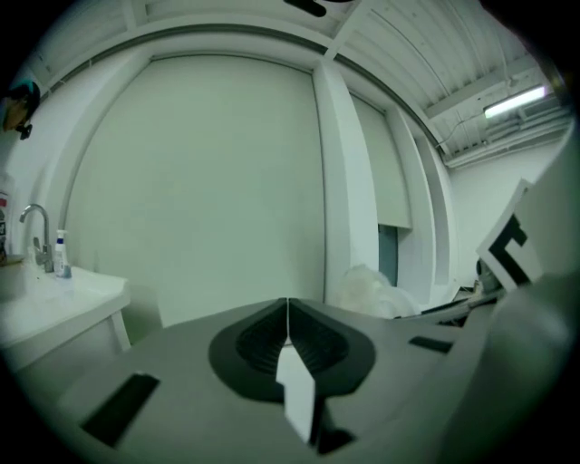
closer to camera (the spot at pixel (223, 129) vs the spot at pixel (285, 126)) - The spot at pixel (223, 129).
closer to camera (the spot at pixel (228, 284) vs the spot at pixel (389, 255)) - The spot at pixel (228, 284).
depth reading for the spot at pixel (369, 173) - 23.2 inches.
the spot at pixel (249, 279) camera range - 21.7 inches.
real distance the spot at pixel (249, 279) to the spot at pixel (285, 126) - 32.0 inches.
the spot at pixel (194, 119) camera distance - 18.7 inches.
